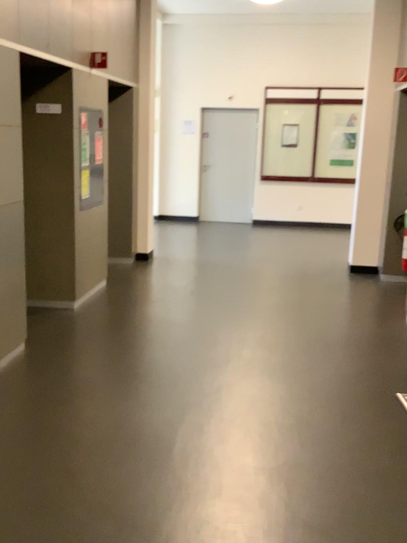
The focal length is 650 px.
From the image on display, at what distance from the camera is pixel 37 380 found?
4.13m

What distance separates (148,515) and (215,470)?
49 centimetres

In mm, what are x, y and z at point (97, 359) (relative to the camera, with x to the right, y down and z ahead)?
(-738, 611, 4501)

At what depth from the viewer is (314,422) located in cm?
365

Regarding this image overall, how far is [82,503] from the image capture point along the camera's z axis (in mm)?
2773

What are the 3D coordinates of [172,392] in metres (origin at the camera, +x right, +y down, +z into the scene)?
(-0.19, 0.75, 4.01)

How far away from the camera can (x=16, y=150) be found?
174 inches

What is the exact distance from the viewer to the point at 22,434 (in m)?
3.38

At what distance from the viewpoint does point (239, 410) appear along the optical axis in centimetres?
378

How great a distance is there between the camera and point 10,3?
4118 mm

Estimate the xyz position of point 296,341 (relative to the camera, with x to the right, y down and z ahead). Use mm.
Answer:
(702, 526, 4926)

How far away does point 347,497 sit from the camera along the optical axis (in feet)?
9.62

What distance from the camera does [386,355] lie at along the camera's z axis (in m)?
4.68
